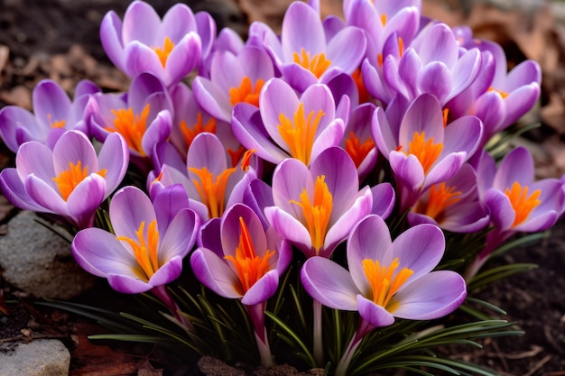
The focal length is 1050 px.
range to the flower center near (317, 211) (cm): 45
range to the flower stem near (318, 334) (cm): 50
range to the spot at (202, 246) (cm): 46
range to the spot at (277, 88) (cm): 49
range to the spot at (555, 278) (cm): 65
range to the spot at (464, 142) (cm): 50
